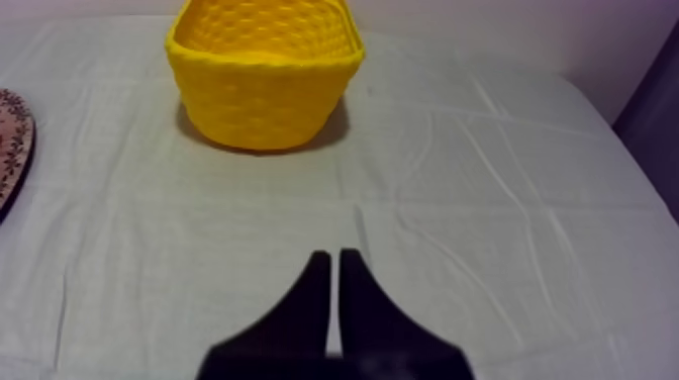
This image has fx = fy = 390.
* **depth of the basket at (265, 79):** 0.296 m
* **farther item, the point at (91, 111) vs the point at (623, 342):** The point at (91, 111)
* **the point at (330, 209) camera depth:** 0.344 m
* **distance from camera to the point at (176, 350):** 0.229 m
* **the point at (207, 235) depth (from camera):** 0.296 m
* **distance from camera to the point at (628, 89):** 0.755 m
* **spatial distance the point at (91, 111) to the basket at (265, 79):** 0.226 m
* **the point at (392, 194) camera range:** 0.373 m
